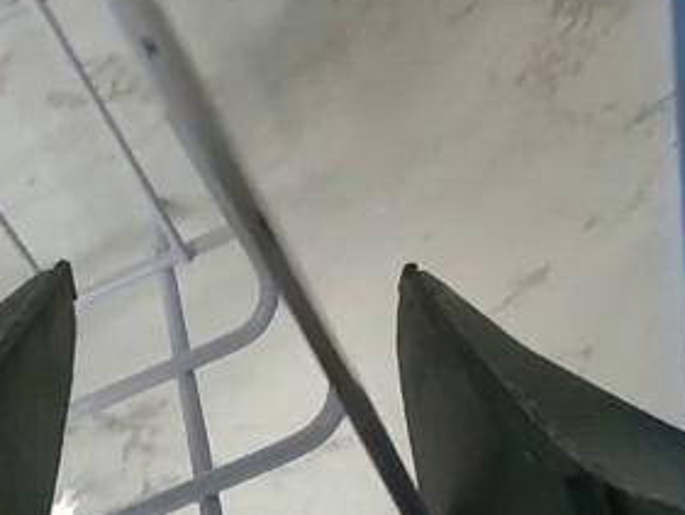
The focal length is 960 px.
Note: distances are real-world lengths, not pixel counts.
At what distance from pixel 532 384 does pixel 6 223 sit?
145 mm

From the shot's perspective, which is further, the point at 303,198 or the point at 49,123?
the point at 303,198

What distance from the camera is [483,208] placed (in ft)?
0.770

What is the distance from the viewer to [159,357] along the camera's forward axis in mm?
239

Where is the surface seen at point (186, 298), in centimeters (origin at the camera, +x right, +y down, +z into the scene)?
(-3.8, 1.0, 23.1)

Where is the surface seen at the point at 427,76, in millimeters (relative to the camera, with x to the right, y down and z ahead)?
(19, -40, 212)

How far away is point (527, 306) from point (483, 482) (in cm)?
15.8

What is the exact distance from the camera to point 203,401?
0.250m

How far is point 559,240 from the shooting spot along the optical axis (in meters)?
0.245

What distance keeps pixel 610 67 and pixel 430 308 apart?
4.58 inches

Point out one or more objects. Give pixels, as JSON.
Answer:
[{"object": "rim wire", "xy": [201, 184]}]

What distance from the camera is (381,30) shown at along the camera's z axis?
0.204 m

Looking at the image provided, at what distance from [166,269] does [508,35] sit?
9.5 centimetres

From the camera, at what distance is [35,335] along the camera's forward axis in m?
0.120

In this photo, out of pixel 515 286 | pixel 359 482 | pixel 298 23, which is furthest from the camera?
pixel 359 482

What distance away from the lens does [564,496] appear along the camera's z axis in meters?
0.076

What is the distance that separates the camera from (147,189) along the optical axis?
21.3cm

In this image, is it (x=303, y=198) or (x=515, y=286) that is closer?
(x=303, y=198)
